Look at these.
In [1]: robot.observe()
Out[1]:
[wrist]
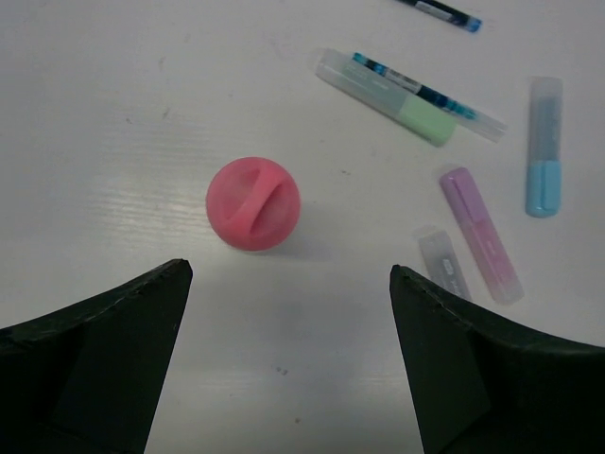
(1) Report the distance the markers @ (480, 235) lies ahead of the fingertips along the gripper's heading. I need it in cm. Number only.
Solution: 11.2
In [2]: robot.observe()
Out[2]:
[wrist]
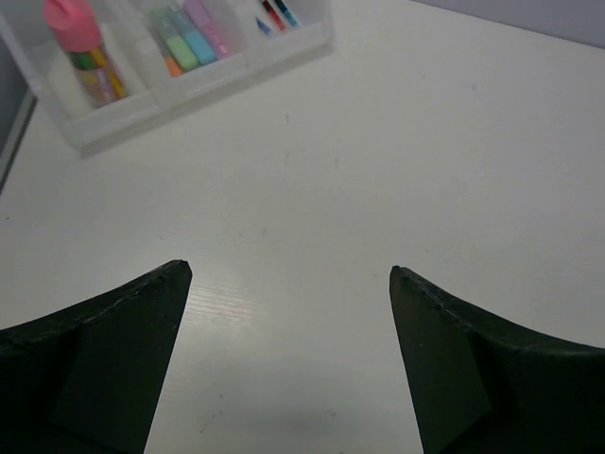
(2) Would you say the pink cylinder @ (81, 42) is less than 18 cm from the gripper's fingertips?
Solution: No
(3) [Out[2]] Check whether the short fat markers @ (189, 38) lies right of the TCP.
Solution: No
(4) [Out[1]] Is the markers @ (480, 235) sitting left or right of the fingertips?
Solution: right
